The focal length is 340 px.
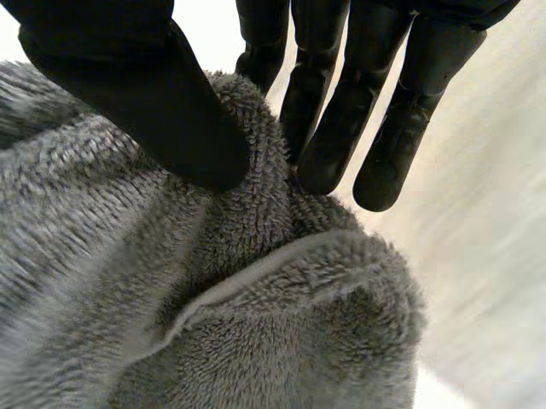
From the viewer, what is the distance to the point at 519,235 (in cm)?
47.6

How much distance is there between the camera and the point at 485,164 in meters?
0.513

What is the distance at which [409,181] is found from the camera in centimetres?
58.3

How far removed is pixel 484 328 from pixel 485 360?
4.5 centimetres

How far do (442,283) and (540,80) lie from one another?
332 mm

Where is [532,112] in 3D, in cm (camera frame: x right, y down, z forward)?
(38.2, -12.9, 48.4)

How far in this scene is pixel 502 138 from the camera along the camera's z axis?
50.4 centimetres

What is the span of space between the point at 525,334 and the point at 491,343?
0.148ft

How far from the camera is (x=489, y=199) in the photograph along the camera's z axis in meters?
0.505

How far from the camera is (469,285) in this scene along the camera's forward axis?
508mm

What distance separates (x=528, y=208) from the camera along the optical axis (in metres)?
0.473

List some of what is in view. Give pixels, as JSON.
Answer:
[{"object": "towel", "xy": [214, 324]}]

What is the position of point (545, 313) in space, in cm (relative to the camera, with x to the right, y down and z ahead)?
(37.1, 15.0, 44.8)

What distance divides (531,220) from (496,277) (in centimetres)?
9.4

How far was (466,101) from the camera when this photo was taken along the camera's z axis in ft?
1.774
